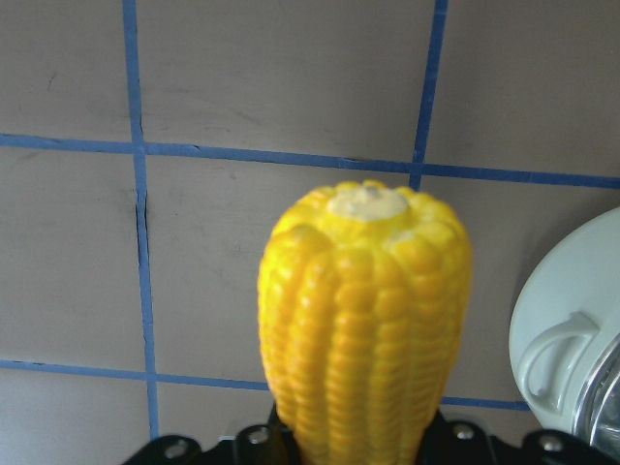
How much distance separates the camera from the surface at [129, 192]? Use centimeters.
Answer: approx. 39.8 cm
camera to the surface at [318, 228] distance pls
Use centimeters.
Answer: approx. 10.3 cm
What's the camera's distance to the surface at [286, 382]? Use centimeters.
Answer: approx. 10.9 cm
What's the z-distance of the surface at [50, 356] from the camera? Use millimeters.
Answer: approx. 460 mm
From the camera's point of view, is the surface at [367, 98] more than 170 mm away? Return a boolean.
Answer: true
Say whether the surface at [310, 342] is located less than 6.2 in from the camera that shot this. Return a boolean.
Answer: true
